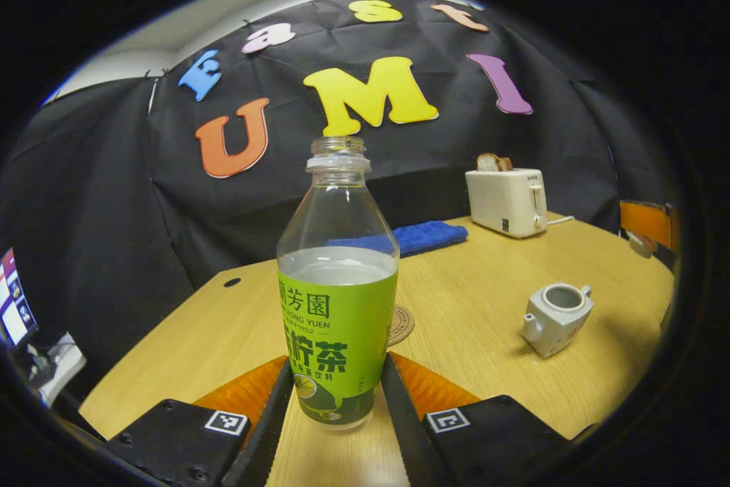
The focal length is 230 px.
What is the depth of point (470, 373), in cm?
16.5
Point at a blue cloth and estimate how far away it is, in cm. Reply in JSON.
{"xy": [427, 236], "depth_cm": 48.4}
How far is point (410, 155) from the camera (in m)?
0.551
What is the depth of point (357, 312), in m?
0.097
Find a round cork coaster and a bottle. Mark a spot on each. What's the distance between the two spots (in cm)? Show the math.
Round cork coaster: pixel (401, 326), depth: about 26.1 cm
Bottle: pixel (336, 246), depth: about 9.4 cm
Difference in the image plane: about 12.0 cm
Depth difference = 26.1 - 9.4 = 16.7 cm
Straight-line distance = sqrt(difference in the image plane^2 + depth difference^2) = sqrt(12.0^2 + 16.7^2) = 20.6 cm
